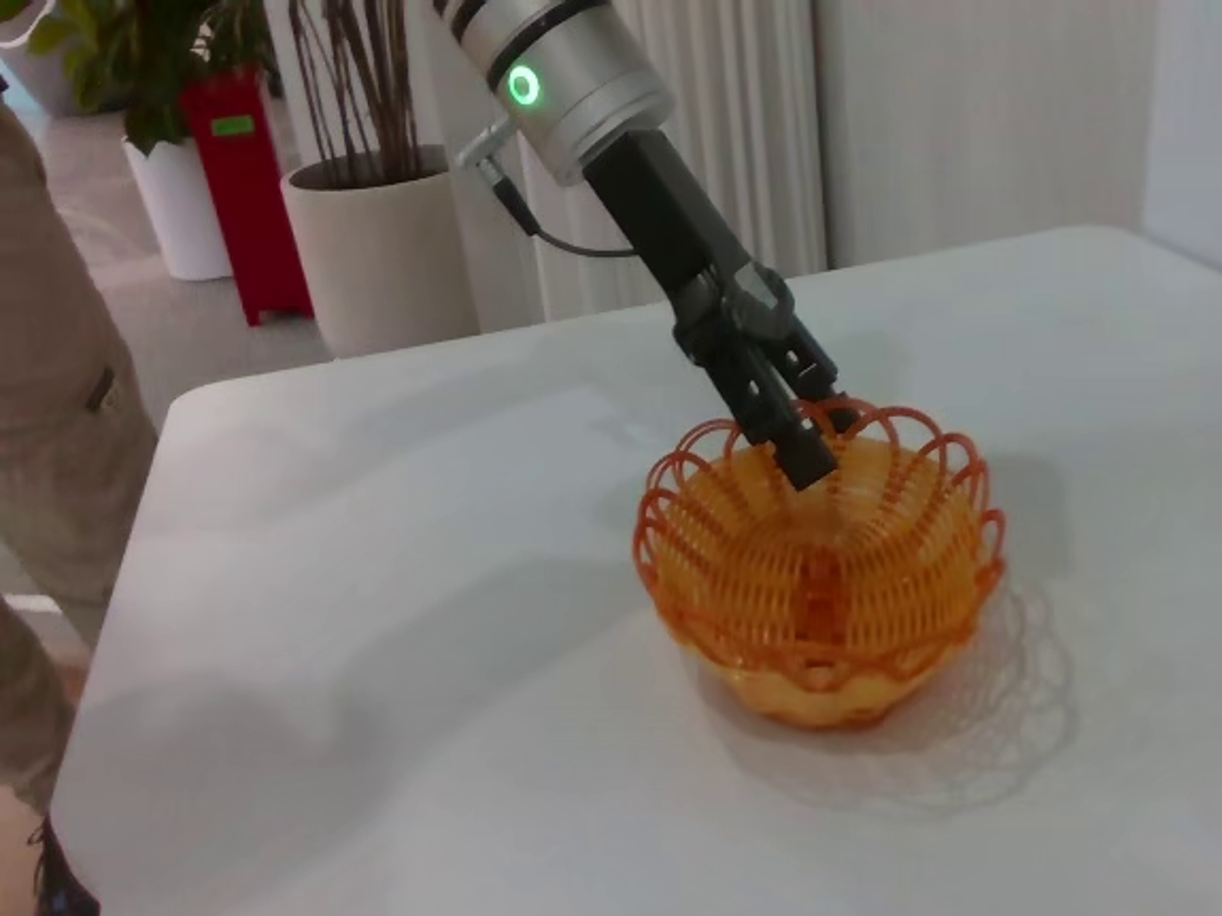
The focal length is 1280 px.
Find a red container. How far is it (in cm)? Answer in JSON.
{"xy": [241, 179], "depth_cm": 279.3}
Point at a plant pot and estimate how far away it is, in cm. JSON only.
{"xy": [396, 256], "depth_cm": 186.4}
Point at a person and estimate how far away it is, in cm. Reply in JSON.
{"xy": [54, 513], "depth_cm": 105.6}
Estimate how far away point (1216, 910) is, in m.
0.325
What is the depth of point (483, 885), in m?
0.361
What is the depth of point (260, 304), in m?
2.906
